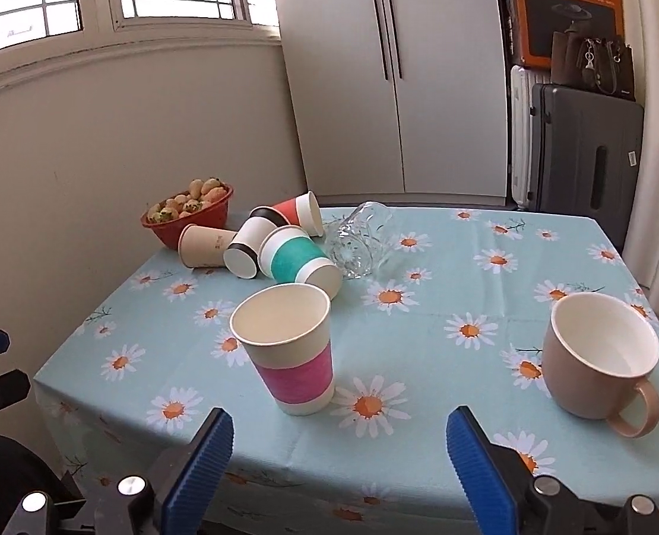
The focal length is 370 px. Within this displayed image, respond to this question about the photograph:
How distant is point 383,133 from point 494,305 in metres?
1.453

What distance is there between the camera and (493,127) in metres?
1.467

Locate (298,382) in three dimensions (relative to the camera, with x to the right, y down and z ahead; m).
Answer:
(-0.024, 0.086, 0.264)

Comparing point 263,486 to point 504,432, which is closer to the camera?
point 504,432

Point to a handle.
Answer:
(650, 408)

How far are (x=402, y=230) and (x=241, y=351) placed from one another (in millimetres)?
319

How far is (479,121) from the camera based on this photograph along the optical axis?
1477 mm

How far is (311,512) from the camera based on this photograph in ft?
0.896

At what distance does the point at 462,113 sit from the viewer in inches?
58.39

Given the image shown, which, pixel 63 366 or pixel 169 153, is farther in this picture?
pixel 169 153

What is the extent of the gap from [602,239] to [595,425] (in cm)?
37.3

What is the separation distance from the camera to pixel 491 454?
79mm

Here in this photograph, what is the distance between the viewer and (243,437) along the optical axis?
0.906 feet

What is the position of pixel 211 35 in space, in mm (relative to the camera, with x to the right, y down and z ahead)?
(-428, -874, 1101)

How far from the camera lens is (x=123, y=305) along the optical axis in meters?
0.511

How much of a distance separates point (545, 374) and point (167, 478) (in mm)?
279

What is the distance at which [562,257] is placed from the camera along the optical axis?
0.438 meters

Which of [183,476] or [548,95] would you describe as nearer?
[183,476]
